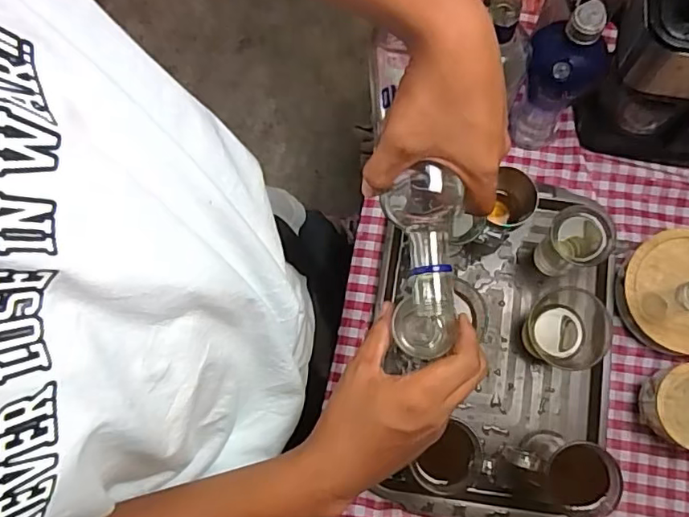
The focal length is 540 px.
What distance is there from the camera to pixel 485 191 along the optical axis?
358 millimetres

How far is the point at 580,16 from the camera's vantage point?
1.728 feet

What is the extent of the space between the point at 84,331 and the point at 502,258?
0.566 m

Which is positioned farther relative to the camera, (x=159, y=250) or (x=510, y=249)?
(x=510, y=249)

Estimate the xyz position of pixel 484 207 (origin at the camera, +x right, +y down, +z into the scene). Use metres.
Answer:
(0.100, -0.036, 0.376)

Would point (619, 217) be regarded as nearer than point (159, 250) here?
No

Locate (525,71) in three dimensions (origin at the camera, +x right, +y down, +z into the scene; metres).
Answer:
(0.201, -0.206, 0.584)

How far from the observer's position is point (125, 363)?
0.292m

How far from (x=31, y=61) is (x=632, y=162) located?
716mm

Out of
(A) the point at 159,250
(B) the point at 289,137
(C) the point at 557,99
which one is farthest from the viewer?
(B) the point at 289,137

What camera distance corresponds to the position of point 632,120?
693 mm

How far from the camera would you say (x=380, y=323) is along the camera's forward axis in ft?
1.295

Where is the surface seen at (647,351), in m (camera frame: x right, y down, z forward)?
(0.388, 0.119, 0.663)

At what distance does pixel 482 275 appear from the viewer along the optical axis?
715 mm

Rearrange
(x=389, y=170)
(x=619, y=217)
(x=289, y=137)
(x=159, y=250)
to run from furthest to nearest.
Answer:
(x=289, y=137) → (x=619, y=217) → (x=389, y=170) → (x=159, y=250)

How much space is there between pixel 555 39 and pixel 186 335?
47.8 centimetres

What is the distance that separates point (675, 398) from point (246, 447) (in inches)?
18.63

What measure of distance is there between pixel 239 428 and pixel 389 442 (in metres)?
0.176

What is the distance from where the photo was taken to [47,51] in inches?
9.43

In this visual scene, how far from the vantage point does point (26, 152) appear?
0.721 ft

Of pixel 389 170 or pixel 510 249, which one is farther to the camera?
pixel 510 249

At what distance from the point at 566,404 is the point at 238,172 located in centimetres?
50.3

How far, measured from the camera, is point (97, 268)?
25.0 centimetres
